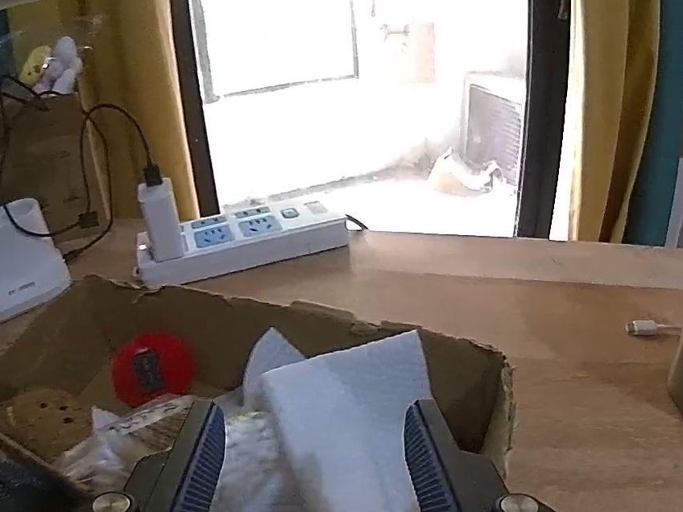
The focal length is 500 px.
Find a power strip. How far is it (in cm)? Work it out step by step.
Position in the image: (246, 236)
Opposite edges: (137, 261), (339, 214)
Span in pixels = sqrt((339 - 137)^2 + (261 - 214)^2) = 207 px
True span: about 18.5 cm
Depth = focal length * true span / span in pixels = 500 * 18.5 / 207 = 44.7 cm
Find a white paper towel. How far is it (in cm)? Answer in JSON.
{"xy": [341, 406], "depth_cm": 21.9}
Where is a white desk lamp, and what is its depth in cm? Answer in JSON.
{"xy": [18, 272], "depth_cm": 41.9}
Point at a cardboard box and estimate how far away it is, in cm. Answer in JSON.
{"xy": [68, 344], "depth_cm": 29.3}
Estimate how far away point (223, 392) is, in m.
0.296
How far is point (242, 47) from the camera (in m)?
1.754
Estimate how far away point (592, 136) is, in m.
0.764
